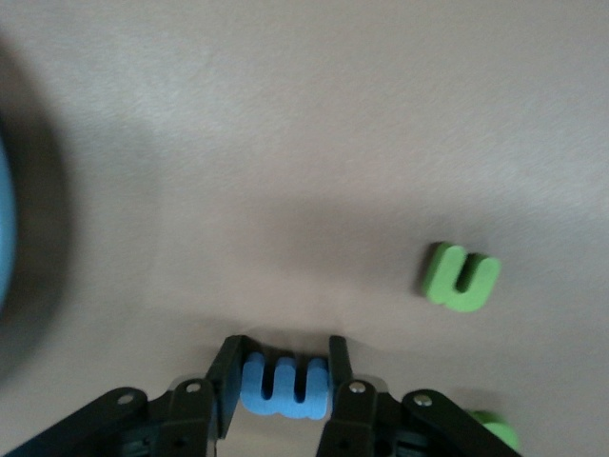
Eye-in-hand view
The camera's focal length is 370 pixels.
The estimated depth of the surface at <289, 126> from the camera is 14 centimeters.
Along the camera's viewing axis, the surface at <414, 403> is 11 centimeters out.
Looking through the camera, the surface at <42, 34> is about 14 centimeters away.
